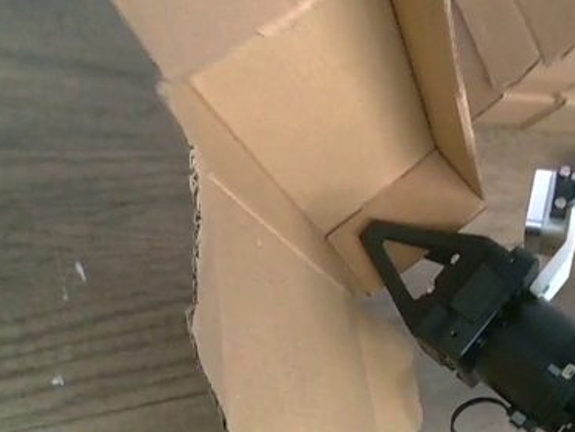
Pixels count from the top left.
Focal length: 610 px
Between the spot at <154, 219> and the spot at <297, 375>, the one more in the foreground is the spot at <297, 375>.
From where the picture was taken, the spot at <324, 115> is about 29.9 cm away.
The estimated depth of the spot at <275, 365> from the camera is 21.0 cm.
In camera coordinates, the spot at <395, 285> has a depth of 33.6 cm.
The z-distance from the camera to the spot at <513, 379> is 28.7 cm.
